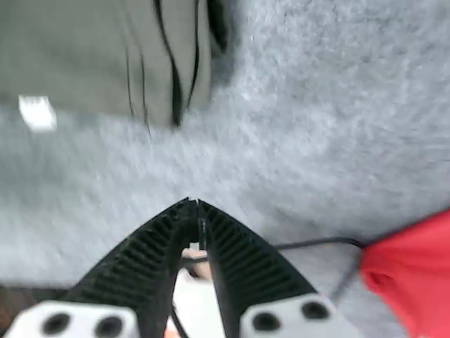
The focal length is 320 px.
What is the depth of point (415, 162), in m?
0.182
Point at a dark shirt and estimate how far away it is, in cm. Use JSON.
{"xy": [106, 57], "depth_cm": 16.1}
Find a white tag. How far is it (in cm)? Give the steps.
Position in the image: (37, 113)
Endpoints: (20, 113), (55, 113)
Apparent size = 55 - 20 = 35 px
Real size ≈ 2.0 cm
Depth = focal length × real size / apparent size = 320 × 2.0 / 35 = 18.3 cm
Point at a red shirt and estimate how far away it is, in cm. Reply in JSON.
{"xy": [415, 275], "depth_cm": 20.9}
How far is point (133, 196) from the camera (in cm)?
20.7
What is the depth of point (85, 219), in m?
0.220
